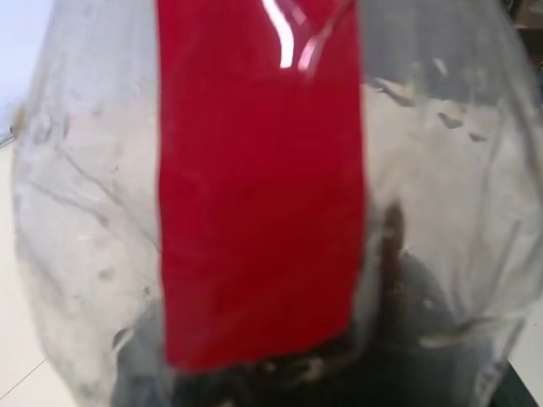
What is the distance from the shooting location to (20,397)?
0.758 ft

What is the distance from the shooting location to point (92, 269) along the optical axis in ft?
0.681

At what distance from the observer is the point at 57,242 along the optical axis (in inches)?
9.06

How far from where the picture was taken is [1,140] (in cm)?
58.6

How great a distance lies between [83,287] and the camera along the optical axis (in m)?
0.206

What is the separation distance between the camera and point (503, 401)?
6.5cm

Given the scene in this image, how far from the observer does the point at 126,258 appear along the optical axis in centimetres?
19.8
